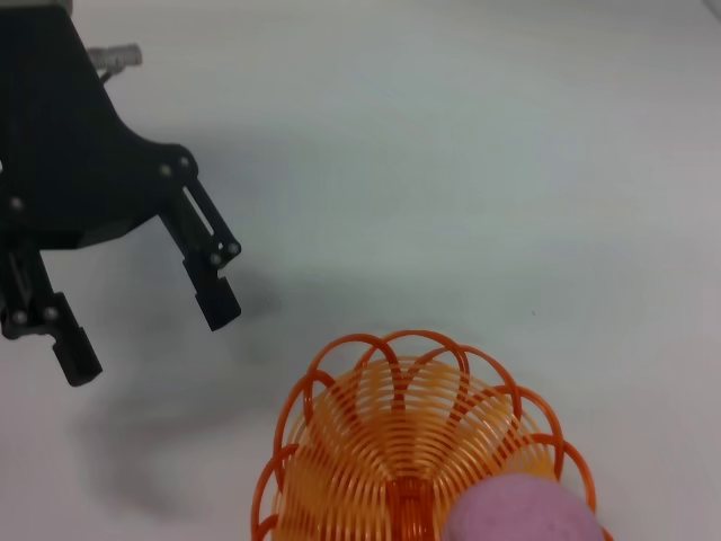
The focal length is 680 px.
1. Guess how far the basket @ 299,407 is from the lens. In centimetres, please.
27.3 centimetres.
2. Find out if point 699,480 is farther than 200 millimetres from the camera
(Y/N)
Y.
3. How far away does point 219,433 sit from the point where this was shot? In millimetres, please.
294 millimetres.
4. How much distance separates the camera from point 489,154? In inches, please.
17.2 inches.
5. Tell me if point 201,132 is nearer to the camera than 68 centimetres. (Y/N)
Y.
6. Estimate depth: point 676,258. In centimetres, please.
39.0 centimetres.
